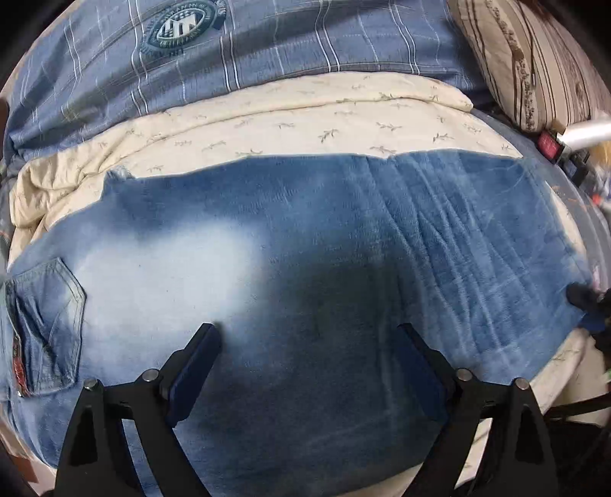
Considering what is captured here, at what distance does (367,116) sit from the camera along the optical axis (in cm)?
20.8

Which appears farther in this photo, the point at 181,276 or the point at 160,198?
the point at 160,198

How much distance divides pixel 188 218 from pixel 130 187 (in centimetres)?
6.4

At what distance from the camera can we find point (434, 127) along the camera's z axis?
0.19 meters

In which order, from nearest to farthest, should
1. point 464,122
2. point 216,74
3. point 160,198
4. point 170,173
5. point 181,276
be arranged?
point 181,276 < point 160,198 < point 170,173 < point 464,122 < point 216,74

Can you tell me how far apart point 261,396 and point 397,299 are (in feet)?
0.26

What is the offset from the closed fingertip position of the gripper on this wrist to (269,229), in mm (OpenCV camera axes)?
(-20, -53, 3)

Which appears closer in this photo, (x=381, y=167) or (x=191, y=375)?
(x=191, y=375)

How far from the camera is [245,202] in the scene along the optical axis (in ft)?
0.47

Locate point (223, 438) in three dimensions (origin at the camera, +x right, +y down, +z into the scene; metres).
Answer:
(-0.038, 0.083, 0.082)

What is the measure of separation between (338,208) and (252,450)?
13.1 cm

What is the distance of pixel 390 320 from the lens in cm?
10.6

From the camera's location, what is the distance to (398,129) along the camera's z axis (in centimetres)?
19.1

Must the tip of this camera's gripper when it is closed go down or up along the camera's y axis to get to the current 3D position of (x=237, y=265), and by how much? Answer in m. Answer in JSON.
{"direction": "up", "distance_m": 0.033}

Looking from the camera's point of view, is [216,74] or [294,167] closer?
[294,167]

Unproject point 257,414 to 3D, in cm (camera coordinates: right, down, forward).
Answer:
(-2.1, 6.8, 8.8)

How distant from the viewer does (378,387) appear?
0.09 metres

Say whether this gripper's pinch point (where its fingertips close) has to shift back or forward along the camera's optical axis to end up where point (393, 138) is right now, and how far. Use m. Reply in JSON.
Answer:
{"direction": "forward", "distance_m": 0.054}

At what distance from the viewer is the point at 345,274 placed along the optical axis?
116 mm

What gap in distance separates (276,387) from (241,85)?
0.38m

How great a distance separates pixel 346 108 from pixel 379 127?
2.20 inches

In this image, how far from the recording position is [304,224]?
12.9 cm

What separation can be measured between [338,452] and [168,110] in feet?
1.47

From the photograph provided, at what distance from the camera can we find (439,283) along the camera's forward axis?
11.0 cm

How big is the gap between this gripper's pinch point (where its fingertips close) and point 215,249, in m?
0.07

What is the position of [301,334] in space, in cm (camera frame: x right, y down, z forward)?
(-0.1, 3.4, 10.6)

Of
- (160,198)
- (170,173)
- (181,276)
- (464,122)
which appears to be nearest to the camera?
(181,276)
